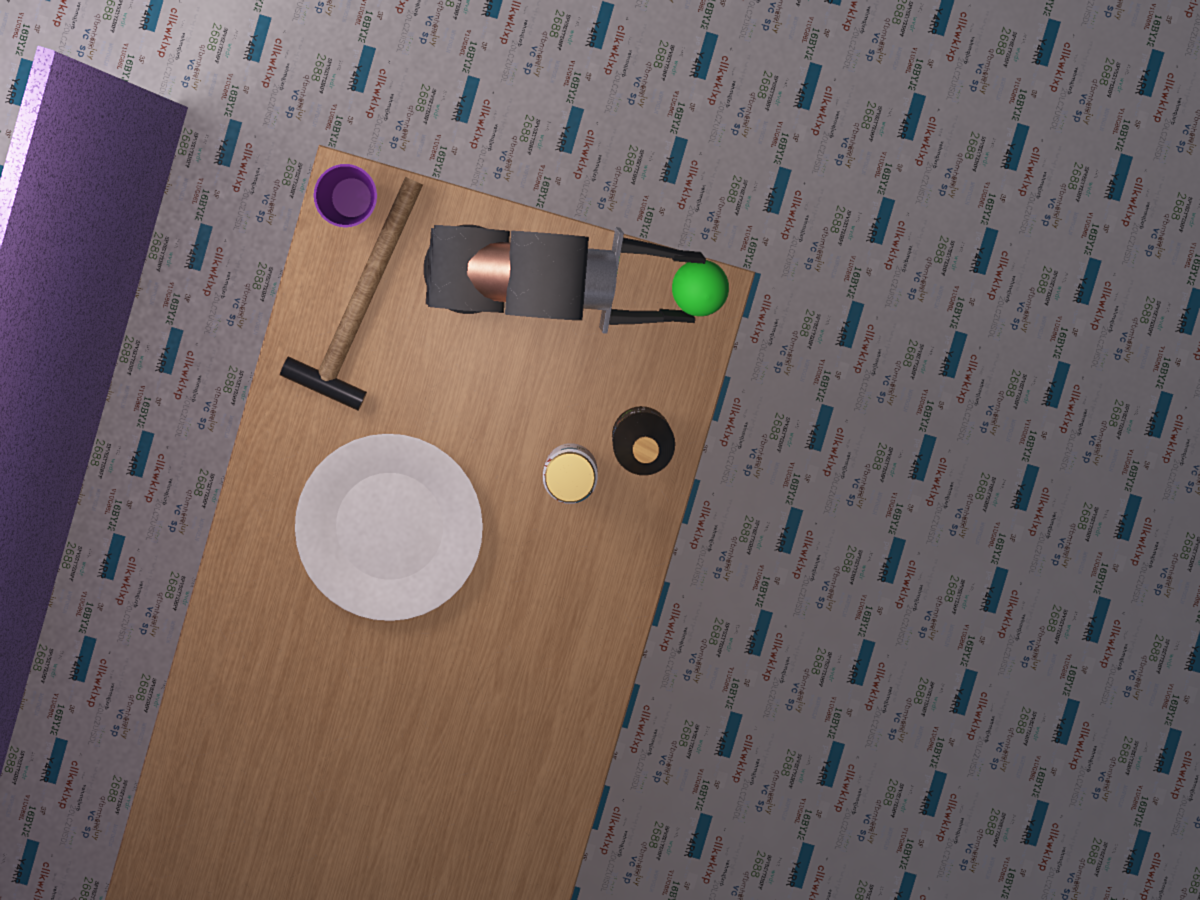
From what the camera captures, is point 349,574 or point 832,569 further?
point 832,569

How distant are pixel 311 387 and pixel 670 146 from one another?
2.822 ft

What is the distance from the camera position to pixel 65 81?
10.590 feet

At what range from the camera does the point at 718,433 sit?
418.7 centimetres

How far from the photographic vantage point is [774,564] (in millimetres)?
4200

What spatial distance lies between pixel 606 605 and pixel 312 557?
1.251 feet

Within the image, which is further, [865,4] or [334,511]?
[865,4]

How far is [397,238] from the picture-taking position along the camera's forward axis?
3.537 meters

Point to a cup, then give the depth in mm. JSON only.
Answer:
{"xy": [345, 195], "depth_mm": 3549}

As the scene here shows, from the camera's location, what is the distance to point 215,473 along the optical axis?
418.9cm

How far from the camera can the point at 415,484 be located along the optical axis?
357.2cm

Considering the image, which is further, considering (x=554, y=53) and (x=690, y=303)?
(x=554, y=53)

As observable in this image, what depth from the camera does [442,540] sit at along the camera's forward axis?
3.576 meters

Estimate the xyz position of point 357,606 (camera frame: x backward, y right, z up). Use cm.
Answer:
(-356.7, -31.0, -20.0)

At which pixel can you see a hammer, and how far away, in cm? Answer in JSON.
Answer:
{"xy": [356, 309], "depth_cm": 353.6}

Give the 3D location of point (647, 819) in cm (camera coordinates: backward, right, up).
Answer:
(-422.3, 7.2, -55.9)

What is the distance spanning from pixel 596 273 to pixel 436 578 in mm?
574

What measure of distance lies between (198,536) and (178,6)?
791 millimetres

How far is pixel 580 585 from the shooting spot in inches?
141.11
